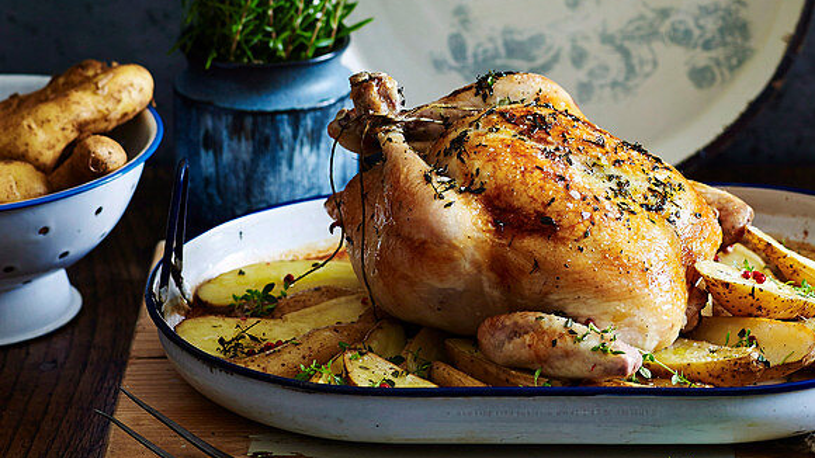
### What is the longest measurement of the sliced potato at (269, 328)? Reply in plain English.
Taking its longest dimension, the sliced potato at (269, 328) measures about 9.3 cm.

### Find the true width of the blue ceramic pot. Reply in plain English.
The blue ceramic pot is roughly 10.4 cm across.

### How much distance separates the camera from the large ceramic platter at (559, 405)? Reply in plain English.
The estimated depth of the large ceramic platter at (559, 405) from the camera is 94.8 cm.

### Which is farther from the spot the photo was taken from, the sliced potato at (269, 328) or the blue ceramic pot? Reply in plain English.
Between the blue ceramic pot and the sliced potato at (269, 328), the one that lies farther from the camera is the blue ceramic pot.

